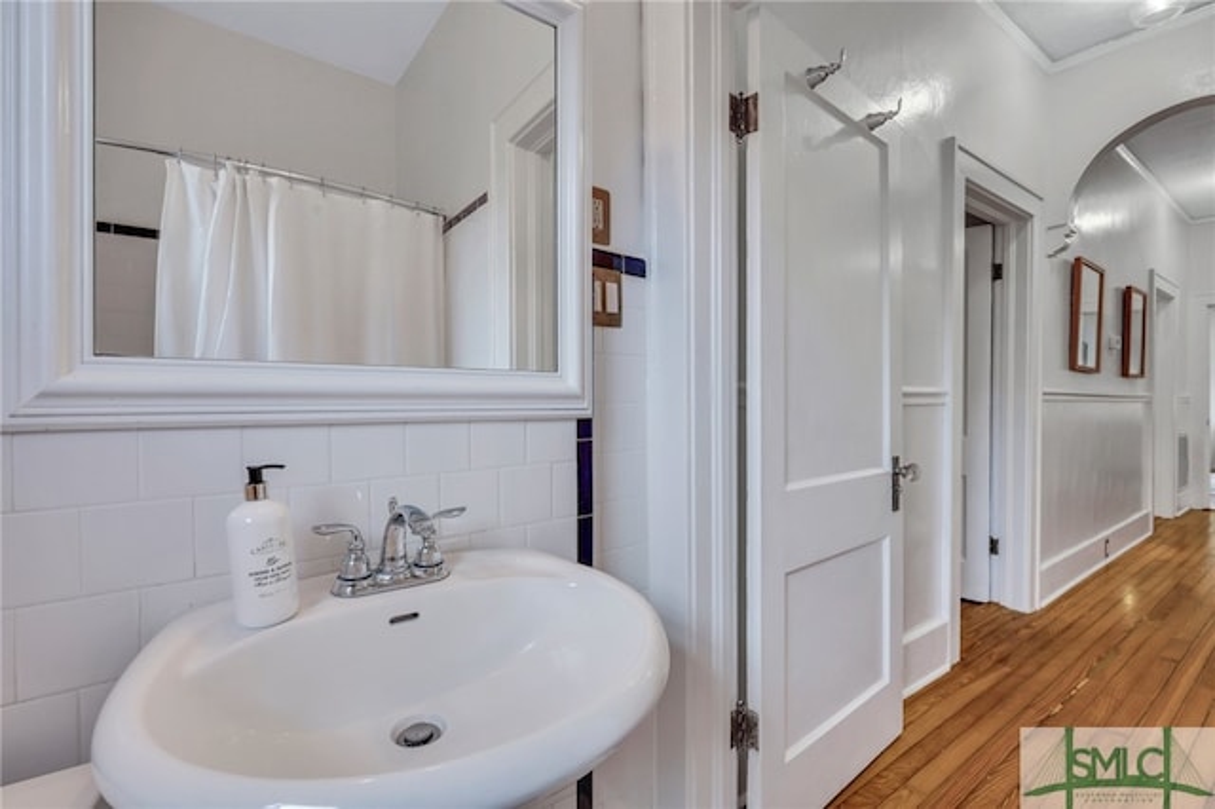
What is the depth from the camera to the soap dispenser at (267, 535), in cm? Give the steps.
Edge pixels: (253, 465), (268, 627)
Real size parallel to the image plane ≈ 19.3 cm
Apparent size = sqrt((268 - 253)^2 + (627 - 465)^2) = 163 px
Focal length ≈ 550 px
Distance from the camera = focal length * real size / apparent size = 550 * 19.3 / 163 = 65.1 cm
